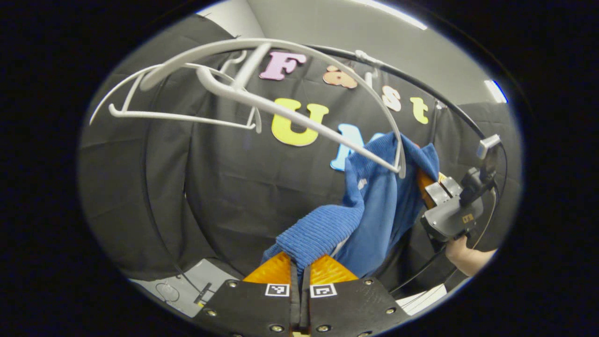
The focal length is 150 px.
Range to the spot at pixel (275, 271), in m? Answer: 0.082 metres
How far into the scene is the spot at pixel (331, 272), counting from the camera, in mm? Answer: 81 millimetres
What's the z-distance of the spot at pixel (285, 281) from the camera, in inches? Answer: 2.8 inches
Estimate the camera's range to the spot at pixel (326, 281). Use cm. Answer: 7.0 centimetres
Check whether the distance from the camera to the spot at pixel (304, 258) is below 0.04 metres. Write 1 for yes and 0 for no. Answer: 0
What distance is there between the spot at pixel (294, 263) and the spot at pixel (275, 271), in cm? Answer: 1.8 centimetres
